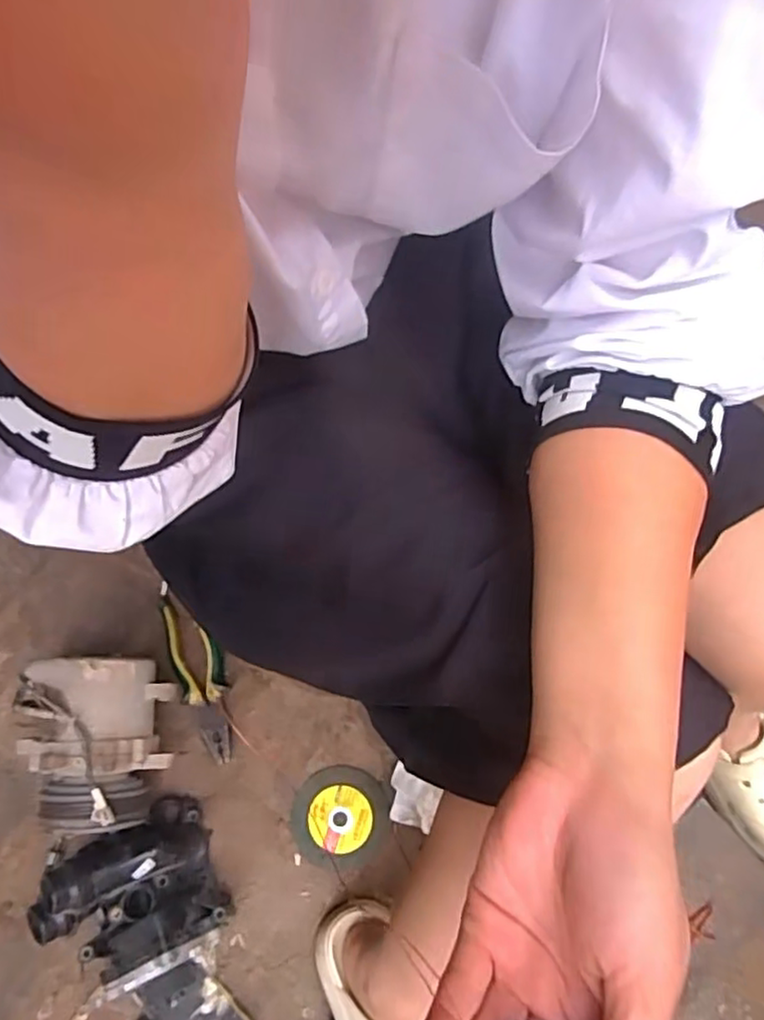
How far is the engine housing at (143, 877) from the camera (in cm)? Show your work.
Edge pixels: (30, 932), (210, 839)
True span ≈ 19.0 cm
Apparent span = √((210 − 30)² + (932 − 839)²) = 203 px
Focal length ≈ 660 px
Depth = focal length × true span / apparent span = 660 × 19.0 / 203 = 61.8 cm
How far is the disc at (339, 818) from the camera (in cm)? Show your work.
Edge pixels: (339, 765), (339, 870)
True span ≈ 11.1 cm
Apparent span = 870 − 765 = 105 px
Depth = focal length × true span / apparent span = 660 × 11.1 / 105 = 69.8 cm
